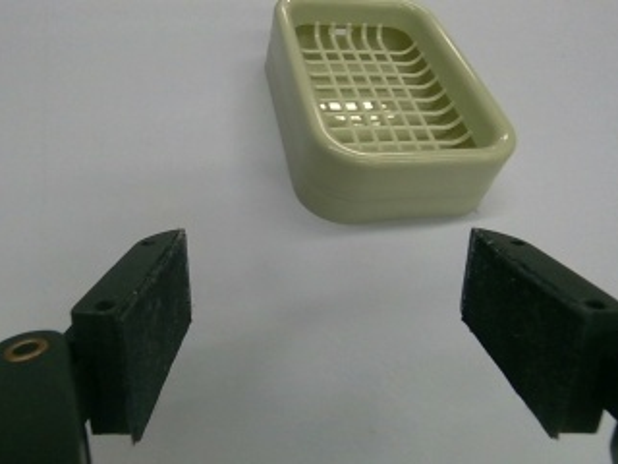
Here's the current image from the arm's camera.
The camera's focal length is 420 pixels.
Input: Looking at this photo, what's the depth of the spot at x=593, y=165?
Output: 21.8 cm
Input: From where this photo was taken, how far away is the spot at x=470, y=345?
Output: 15.0 cm
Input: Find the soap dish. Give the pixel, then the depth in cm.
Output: x=393, y=107, 19.8 cm
